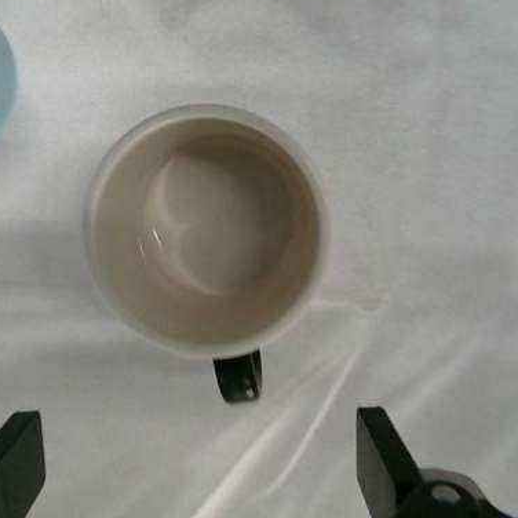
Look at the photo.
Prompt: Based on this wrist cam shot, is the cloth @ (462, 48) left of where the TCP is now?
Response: No

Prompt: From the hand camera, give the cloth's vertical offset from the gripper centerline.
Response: 5.2 inches up

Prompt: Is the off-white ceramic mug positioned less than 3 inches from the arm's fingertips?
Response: No

